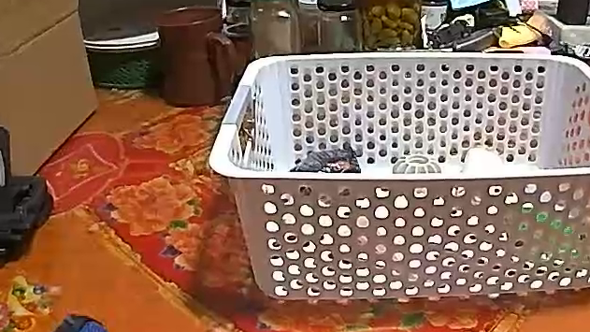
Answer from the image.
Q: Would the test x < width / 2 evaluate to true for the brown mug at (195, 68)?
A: Yes.
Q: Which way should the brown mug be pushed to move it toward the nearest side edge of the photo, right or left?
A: Left.
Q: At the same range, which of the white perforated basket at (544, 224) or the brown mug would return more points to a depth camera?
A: The white perforated basket.
